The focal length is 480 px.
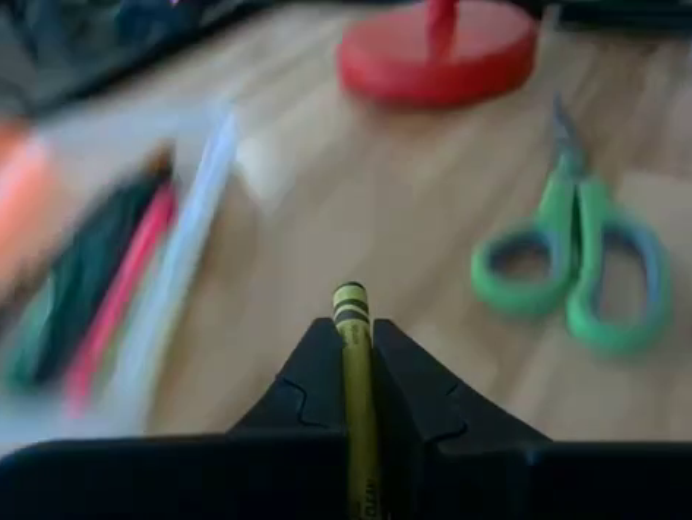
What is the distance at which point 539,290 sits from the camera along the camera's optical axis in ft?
0.649

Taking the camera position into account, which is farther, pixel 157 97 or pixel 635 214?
pixel 157 97

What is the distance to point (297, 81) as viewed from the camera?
1.275 feet

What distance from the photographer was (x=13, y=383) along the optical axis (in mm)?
184

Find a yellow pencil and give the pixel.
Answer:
[354,393]

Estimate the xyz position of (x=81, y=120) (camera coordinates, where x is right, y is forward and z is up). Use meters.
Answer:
(-0.218, 0.377, 0.114)

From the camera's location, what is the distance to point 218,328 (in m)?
0.205

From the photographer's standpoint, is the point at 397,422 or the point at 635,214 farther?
the point at 635,214

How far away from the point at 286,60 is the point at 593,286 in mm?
336

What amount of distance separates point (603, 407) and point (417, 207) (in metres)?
0.129

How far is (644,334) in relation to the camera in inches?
7.13

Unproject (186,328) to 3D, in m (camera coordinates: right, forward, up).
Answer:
(-0.071, 0.207, -0.031)

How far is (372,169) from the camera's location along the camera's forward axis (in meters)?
0.285

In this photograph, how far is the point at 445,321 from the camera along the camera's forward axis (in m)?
0.197

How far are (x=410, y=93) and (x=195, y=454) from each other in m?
0.328

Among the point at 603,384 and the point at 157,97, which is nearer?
the point at 603,384

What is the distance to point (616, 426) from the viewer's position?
0.523 ft

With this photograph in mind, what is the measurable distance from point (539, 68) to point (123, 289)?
328 millimetres
